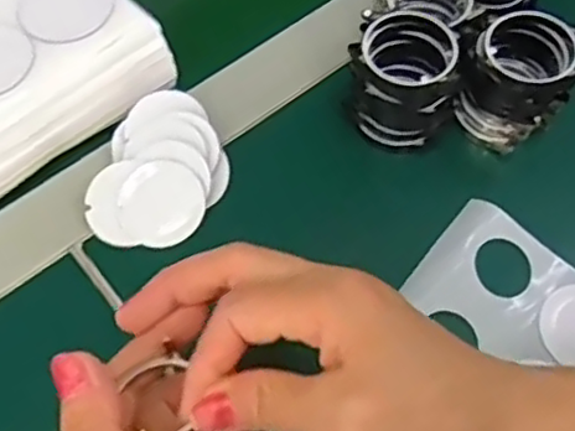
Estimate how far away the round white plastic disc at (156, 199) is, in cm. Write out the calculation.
Endpoints: (117, 204), (206, 204)
Real size ≈ 4.3 cm
Apparent size = 206 - 117 = 89 px
Focal length ≈ 760 px
Depth = focal length · real size / apparent size = 760 · 4.3 / 89 = 36.7 cm
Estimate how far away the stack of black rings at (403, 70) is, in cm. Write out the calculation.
Endpoints: (403, 10), (403, 149)
Real size ≈ 6.9 cm
Apparent size = 149 - 10 = 139 px
Depth = focal length · real size / apparent size = 760 · 6.9 / 139 = 37.7 cm
